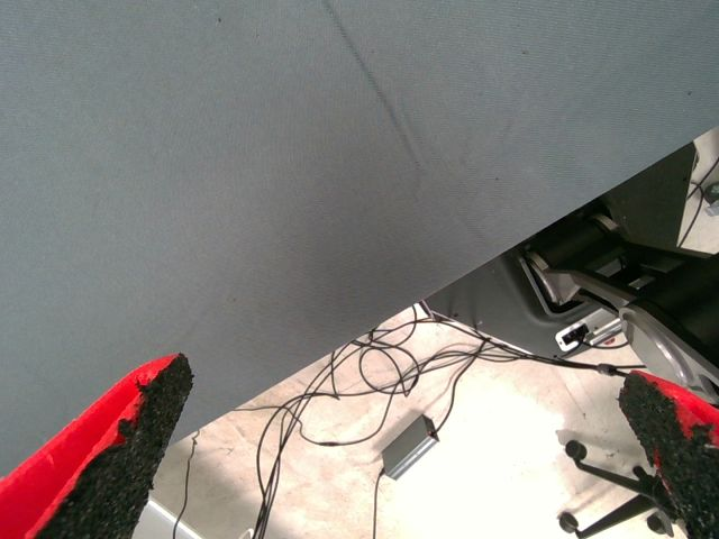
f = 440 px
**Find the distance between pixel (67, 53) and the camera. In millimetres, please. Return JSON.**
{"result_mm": 191}

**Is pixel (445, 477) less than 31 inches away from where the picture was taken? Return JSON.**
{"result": false}

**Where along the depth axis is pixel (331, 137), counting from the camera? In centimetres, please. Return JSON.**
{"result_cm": 21.8}

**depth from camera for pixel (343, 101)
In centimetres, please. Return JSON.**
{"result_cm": 21.2}

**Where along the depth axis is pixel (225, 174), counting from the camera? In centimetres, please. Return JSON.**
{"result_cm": 21.9}

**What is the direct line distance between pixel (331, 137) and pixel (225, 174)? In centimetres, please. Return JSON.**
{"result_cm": 5.7}

